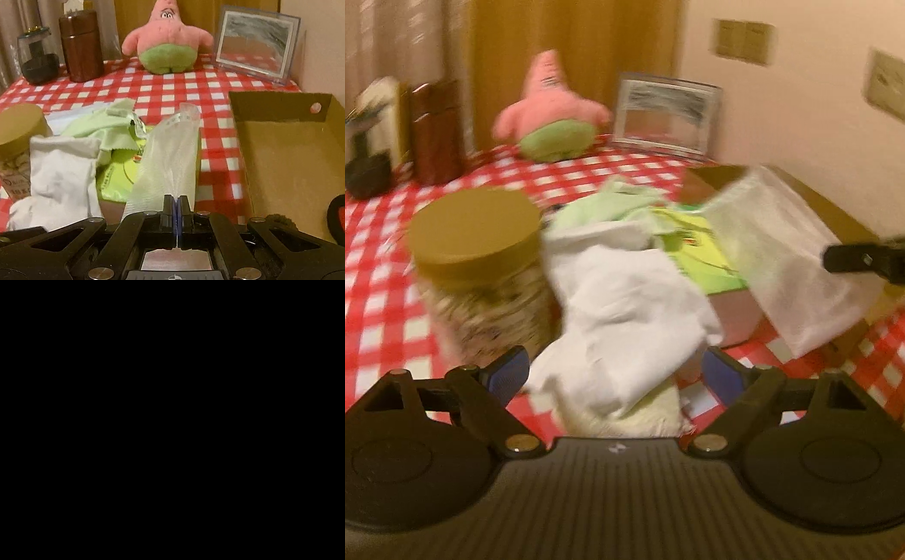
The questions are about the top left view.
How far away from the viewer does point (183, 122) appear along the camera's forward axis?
0.687 feet

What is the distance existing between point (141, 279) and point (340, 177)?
375 mm

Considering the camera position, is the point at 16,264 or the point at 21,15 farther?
the point at 21,15

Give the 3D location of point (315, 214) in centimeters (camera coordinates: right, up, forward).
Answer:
(18.6, -9.7, 27.9)

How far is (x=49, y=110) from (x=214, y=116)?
0.38 meters

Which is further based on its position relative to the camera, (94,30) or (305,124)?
(94,30)

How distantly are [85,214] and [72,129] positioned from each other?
4.16 inches

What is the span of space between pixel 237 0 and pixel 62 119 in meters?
0.58

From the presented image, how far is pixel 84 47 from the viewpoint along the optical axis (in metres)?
0.61

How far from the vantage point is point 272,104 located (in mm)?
425

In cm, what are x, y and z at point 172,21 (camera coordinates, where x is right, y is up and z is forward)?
(0.0, 30.8, 59.7)

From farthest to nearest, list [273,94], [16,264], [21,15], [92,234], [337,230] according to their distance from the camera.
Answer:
[21,15], [273,94], [337,230], [92,234], [16,264]

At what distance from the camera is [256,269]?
6.1 cm

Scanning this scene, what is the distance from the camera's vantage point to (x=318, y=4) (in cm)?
42.2

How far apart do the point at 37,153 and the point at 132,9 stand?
592 mm

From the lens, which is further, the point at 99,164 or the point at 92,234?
the point at 99,164

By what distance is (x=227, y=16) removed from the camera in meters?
0.59

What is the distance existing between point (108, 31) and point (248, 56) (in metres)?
1.15

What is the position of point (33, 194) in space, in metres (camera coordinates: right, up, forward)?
(-0.148, -0.058, 0.233)

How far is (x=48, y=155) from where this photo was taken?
24.0 centimetres

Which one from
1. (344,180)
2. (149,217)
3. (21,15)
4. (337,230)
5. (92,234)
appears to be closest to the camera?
(92,234)

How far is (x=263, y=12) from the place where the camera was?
534 millimetres

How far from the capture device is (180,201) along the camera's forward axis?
12.7cm
